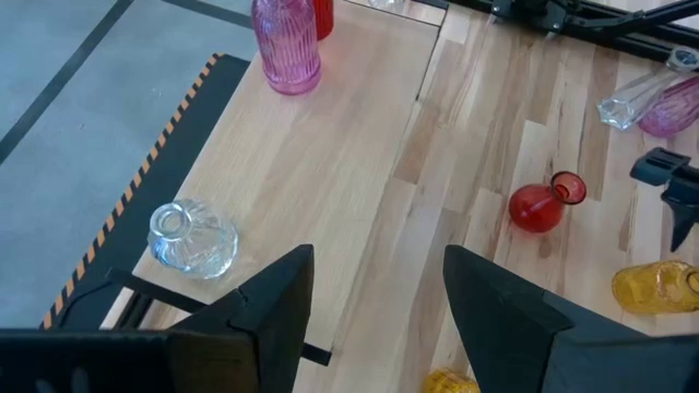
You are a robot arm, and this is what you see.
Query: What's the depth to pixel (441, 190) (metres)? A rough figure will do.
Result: Looks like 0.52 m.
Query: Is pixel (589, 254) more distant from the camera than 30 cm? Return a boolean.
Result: True
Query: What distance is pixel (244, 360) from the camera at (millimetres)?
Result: It's roughly 53 mm from the lens.
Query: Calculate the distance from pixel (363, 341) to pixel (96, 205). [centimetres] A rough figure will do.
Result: Approximately 137 cm.
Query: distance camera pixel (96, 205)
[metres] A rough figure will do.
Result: Approximately 1.36 m.
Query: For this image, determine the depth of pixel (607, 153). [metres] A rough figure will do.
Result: Its depth is about 0.55 m.
